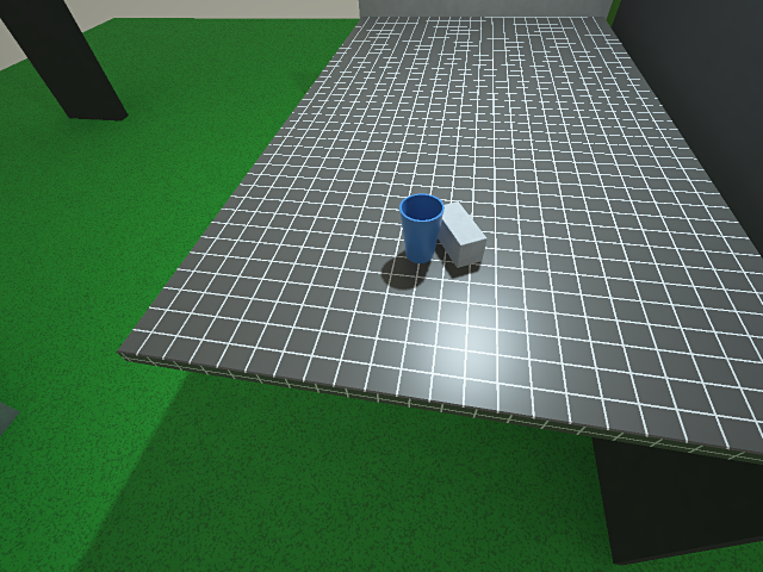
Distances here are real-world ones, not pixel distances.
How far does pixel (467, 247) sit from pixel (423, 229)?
~8 centimeters

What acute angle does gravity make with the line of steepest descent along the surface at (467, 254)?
~0 deg

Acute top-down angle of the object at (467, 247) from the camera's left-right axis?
~72 deg

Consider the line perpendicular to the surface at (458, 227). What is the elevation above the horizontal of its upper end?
~89 deg

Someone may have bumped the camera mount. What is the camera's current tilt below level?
~49 deg

